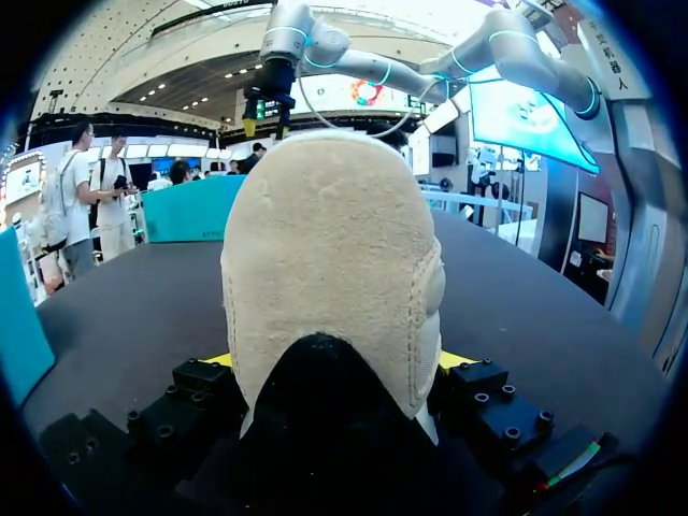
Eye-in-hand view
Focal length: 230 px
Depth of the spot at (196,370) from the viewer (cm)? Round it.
6 cm.
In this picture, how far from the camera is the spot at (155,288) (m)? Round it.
0.23 m.
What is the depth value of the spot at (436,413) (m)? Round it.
0.07 m.
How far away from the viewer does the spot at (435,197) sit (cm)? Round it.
206 cm.
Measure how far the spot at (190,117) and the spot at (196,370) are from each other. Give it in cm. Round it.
875 cm.
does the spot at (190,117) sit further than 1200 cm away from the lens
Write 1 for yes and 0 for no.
0
